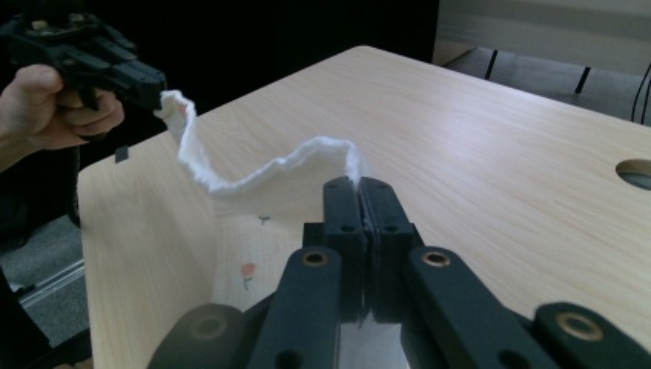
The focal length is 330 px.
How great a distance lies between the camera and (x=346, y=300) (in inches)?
3.09

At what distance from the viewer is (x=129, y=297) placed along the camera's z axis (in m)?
0.332

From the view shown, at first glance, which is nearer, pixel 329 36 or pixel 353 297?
pixel 353 297

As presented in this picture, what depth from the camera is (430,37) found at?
53.05 inches

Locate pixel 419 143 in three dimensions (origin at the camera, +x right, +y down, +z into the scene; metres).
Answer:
(0.123, -0.052, 0.432)

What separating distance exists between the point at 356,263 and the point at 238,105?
59.2 centimetres

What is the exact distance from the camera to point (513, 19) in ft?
4.484

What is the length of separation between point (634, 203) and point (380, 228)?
14.00 inches

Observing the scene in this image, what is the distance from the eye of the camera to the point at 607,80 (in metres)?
1.562

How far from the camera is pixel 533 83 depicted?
65.69 inches

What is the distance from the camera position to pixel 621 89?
1.489 m

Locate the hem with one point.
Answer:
[254,174]

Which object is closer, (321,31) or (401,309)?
(401,309)

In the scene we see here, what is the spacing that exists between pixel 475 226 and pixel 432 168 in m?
0.096

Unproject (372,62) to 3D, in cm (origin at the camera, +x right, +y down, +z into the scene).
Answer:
(9.3, -23.9, 65.5)

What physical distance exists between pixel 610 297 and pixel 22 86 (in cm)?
47.6

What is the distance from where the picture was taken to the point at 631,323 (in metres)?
0.235

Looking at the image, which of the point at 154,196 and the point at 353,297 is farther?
the point at 154,196
